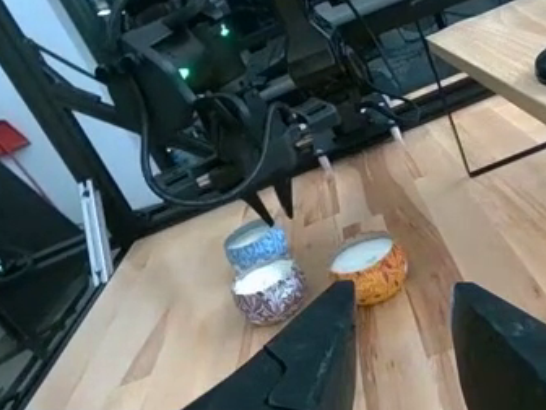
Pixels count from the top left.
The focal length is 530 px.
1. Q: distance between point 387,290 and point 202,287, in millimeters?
Roughly 249 millimetres
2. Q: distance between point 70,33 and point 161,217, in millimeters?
Roughly 3074 millimetres
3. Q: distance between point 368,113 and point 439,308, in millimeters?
Roughly 448 millimetres
